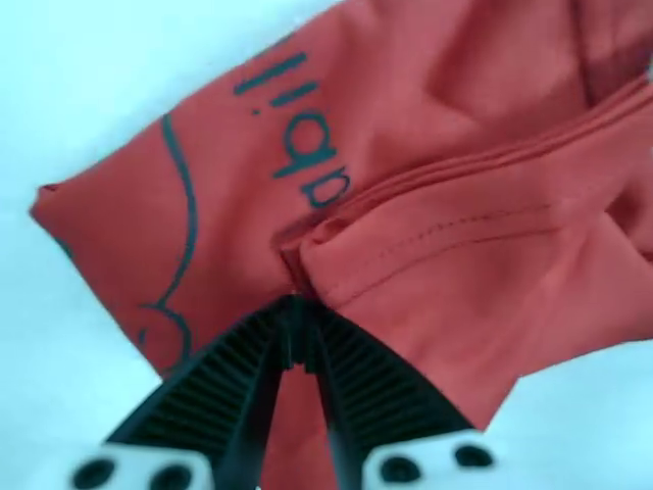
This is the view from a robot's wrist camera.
**Question:** I want to know how far the spot at pixel 97,192 is from the camera.
(1) 24.2cm
(2) 13.7cm
**Answer:** (2) 13.7cm

**Question:** How far does the camera sit from the spot at pixel 430,448?
(1) 12.5cm
(2) 7.6cm
(3) 33.7cm
(4) 20.5cm
**Answer:** (2) 7.6cm

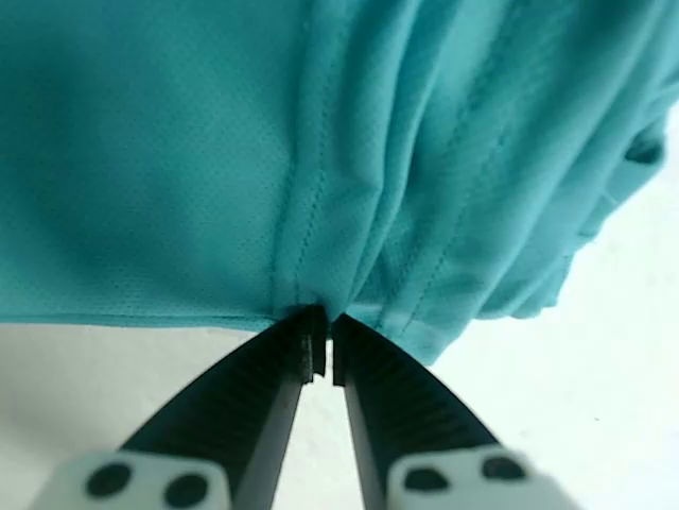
**Question:** I want to know how far the spot at pixel 406,326 is from the camera.
(1) 6.1cm
(2) 13.4cm
**Answer:** (2) 13.4cm

**Question:** How far does the camera sit from the spot at pixel 403,353?
(1) 11.1cm
(2) 6.8cm
**Answer:** (1) 11.1cm

